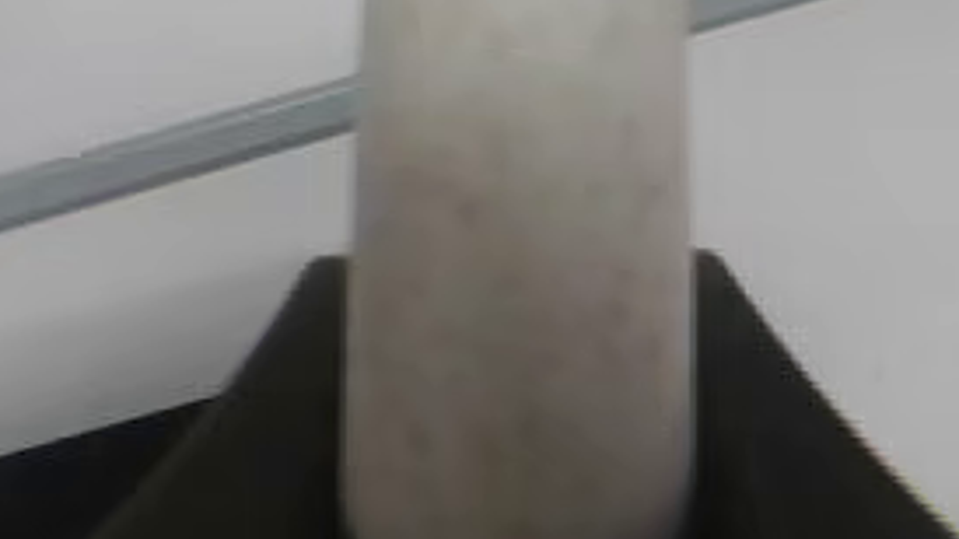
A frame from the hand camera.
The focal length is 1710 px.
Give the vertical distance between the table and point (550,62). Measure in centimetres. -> Its height is 20.9 centimetres.
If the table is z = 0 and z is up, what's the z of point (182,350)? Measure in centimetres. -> Its height is 0.0 centimetres.
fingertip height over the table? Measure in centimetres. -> The drop is 17.7 centimetres.
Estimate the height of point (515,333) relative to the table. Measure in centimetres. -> It's 21.1 centimetres up.
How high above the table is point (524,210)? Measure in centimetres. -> Its height is 21.0 centimetres.
